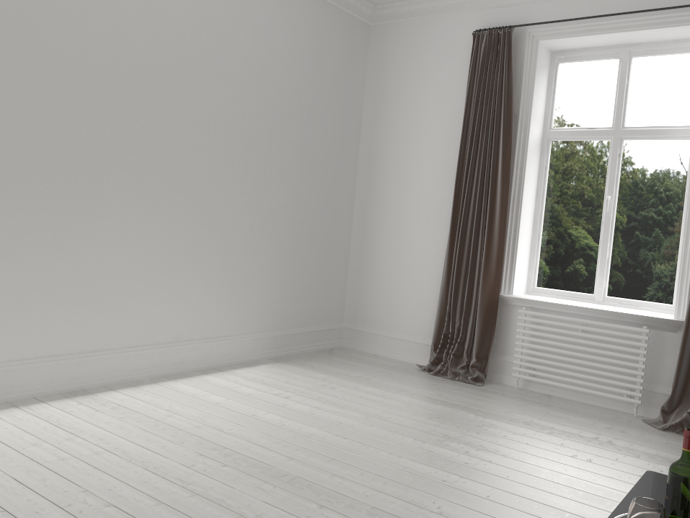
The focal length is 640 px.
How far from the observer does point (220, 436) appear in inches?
124

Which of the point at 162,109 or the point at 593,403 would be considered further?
the point at 593,403

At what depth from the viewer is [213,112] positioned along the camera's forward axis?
170 inches

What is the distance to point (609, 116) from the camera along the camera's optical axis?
4.83 m

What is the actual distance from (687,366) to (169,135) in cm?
361

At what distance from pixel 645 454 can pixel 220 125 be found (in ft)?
10.8

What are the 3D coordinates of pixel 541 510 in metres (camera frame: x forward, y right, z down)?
(2.64, 0.81, 1.03)

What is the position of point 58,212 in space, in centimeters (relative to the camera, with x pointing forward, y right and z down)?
(351, -158, -26)

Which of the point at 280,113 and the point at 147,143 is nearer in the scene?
the point at 147,143

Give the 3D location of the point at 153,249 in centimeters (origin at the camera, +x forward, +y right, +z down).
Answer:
(406, -122, -6)

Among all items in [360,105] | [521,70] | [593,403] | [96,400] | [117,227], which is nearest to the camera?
[96,400]

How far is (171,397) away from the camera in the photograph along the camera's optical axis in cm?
374

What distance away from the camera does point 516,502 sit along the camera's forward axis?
8.85 ft

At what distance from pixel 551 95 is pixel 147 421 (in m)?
3.83

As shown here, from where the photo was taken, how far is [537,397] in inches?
180

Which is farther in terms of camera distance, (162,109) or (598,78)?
(598,78)

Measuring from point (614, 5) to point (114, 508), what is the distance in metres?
4.39

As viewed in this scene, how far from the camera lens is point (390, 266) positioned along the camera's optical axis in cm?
553

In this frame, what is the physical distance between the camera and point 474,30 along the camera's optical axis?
5100 mm

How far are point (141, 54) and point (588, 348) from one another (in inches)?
138

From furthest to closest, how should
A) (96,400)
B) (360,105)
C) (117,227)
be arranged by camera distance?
(360,105) > (117,227) > (96,400)

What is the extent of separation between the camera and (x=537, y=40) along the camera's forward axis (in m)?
4.83

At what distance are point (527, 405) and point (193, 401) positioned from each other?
7.20 ft
